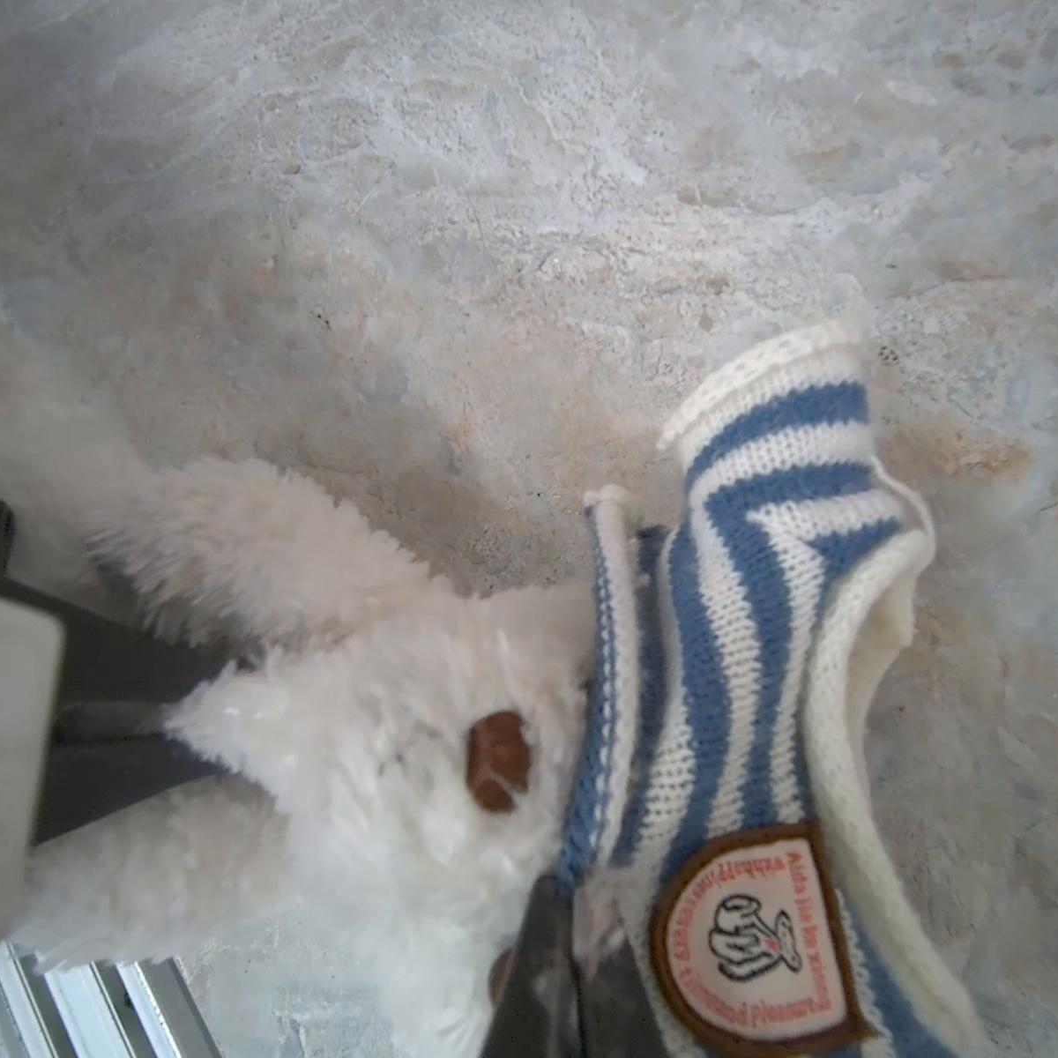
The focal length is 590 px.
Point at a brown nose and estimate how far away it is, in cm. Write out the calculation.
Position in the image: (498, 760)
Endpoints: (467, 760), (532, 762)
Span in the image = √((532 - 467)² + (762 - 760)²) = 65 px
True span ≈ 1.1 cm
Distance = focal length × true span / span in the image = 590 × 1.1 / 65 = 10.0 cm
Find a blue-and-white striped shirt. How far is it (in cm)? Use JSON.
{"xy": [749, 623], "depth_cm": 11.0}
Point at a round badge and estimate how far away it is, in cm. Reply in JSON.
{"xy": [745, 945], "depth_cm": 9.8}
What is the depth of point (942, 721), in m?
0.175
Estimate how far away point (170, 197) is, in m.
0.273
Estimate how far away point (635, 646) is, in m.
0.108
